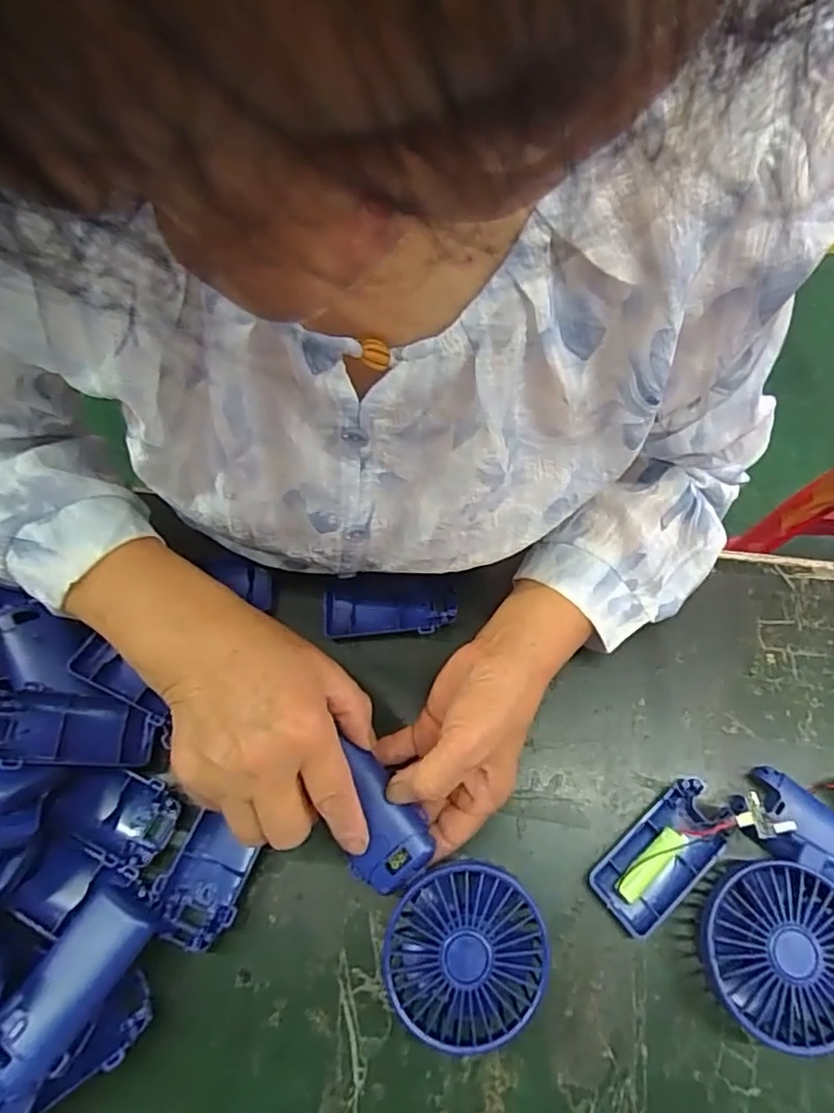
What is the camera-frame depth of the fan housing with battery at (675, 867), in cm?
38.3
